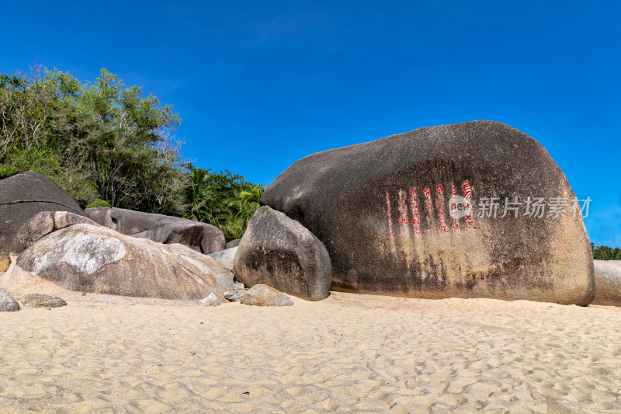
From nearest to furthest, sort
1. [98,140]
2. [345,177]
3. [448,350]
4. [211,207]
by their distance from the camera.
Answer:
[448,350], [345,177], [98,140], [211,207]

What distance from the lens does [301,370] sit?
3.06 metres

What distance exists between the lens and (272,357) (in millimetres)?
3406

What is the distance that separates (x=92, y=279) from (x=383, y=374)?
4.99m

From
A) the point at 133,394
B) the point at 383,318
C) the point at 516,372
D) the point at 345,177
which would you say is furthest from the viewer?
the point at 345,177

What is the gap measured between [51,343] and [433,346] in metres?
3.48

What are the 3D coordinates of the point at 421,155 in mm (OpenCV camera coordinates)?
(2018, -928, 7004)

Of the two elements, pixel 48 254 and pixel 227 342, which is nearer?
pixel 227 342

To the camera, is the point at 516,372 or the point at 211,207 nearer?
the point at 516,372

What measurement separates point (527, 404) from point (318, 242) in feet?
17.2

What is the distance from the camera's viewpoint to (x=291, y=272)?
23.2ft

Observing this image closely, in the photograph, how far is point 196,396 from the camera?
2422 mm

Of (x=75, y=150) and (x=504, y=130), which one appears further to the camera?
(x=75, y=150)

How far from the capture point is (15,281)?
5953 mm

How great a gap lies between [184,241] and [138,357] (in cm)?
1077

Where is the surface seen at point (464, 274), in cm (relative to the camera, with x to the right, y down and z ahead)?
(264, 116, 662)

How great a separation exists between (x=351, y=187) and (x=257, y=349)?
455 centimetres

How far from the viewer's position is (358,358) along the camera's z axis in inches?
135

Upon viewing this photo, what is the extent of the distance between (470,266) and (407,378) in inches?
166

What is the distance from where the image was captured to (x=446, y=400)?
2480 mm

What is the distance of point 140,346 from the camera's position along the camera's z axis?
11.5 feet

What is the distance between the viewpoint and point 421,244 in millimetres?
6973

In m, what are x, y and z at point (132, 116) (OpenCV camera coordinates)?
(-9.75, -4.97, 21.16)
